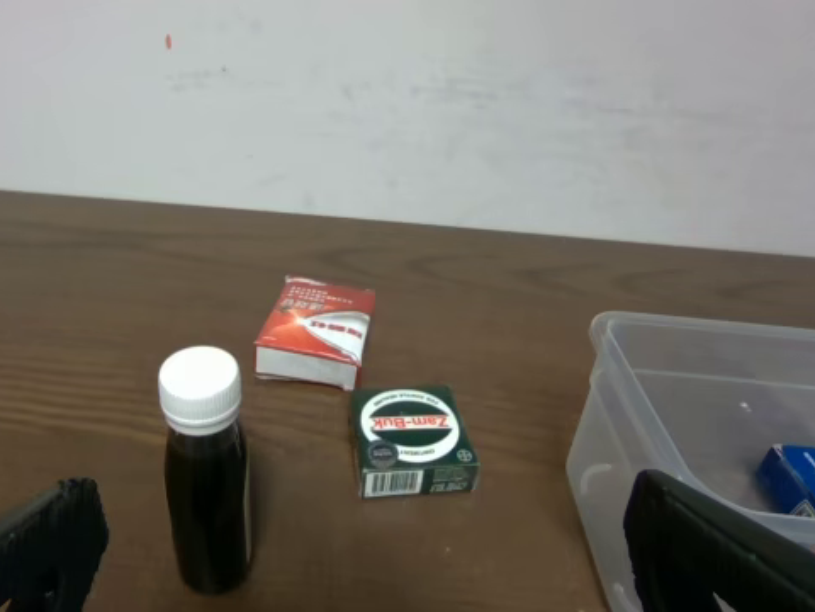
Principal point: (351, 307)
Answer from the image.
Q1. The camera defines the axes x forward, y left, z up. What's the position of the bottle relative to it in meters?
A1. 0.208, 0.055, -0.059

